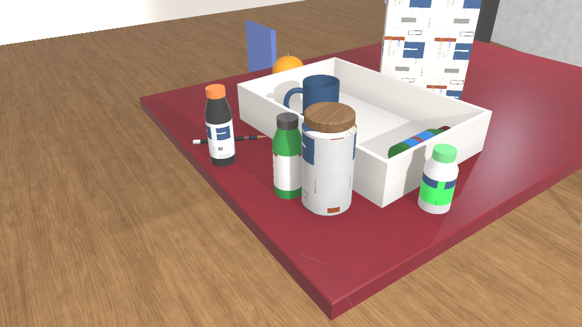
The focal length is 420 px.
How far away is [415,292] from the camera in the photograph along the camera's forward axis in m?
1.438

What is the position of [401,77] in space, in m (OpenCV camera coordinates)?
(0.230, -0.180, 0.870)

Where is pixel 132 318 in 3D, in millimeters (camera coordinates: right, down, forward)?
(-519, 508, 1363)

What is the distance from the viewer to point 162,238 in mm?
1691

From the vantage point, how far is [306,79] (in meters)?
0.781

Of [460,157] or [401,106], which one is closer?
[460,157]

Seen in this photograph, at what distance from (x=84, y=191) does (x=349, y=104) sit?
1569 millimetres

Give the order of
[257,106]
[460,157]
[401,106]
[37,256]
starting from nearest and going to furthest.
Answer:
[460,157], [257,106], [401,106], [37,256]

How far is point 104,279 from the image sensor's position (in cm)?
150.9

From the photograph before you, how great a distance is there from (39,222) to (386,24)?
1679mm

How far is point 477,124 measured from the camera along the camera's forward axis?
676 mm

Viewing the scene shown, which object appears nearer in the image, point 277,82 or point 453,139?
point 453,139

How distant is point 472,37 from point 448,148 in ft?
1.206

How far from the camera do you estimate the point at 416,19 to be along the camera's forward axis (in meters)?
0.805

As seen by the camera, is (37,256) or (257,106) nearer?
(257,106)

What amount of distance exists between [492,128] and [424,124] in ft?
0.431

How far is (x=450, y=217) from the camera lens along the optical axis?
576 mm

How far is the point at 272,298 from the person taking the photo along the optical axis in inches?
56.18

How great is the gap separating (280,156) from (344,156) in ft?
0.321

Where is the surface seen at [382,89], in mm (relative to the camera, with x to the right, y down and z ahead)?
(188, -152, 857)

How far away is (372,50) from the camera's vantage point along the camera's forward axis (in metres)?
1.237

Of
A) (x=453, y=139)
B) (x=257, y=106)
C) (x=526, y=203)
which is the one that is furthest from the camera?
(x=526, y=203)

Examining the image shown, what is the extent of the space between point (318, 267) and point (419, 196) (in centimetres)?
19.3
